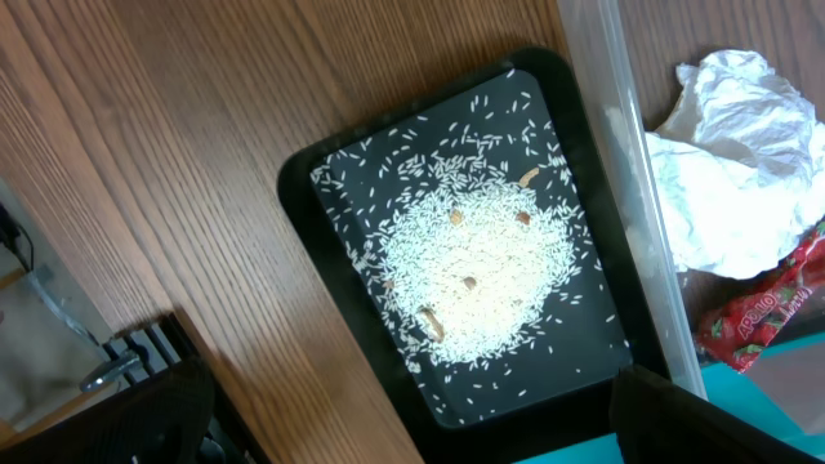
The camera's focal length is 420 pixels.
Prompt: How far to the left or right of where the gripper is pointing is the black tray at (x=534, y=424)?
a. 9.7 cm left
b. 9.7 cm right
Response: b.

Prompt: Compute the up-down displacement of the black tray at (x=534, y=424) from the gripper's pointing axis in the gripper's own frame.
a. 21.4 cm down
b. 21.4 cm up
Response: a.

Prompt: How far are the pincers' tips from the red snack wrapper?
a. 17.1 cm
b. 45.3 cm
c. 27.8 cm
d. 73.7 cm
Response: c.

